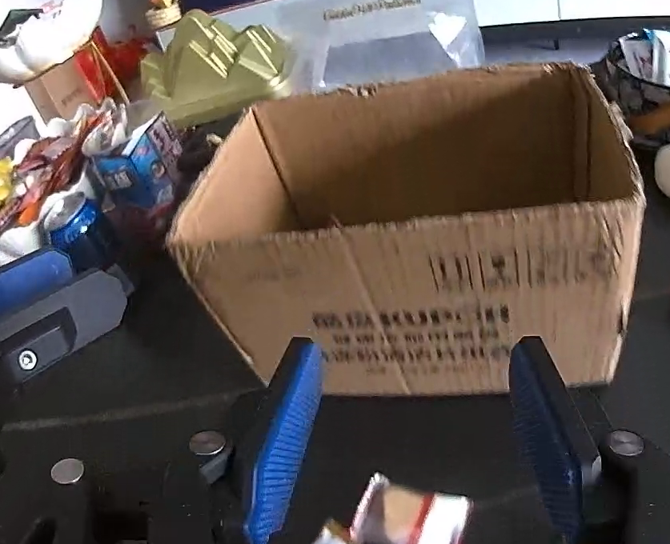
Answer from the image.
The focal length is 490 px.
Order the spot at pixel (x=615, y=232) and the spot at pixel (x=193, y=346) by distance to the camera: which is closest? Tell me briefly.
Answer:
the spot at pixel (x=615, y=232)
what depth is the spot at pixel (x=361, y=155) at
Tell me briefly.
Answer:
Close to 350 millimetres.
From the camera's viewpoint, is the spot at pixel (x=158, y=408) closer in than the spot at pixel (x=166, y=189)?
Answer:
Yep.
